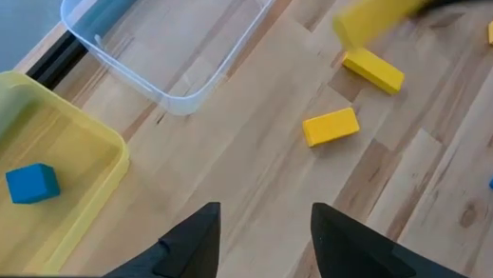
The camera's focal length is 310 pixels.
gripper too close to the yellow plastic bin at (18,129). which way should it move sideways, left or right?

right

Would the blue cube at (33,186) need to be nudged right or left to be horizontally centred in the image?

right

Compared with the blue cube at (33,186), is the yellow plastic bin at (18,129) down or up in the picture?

up

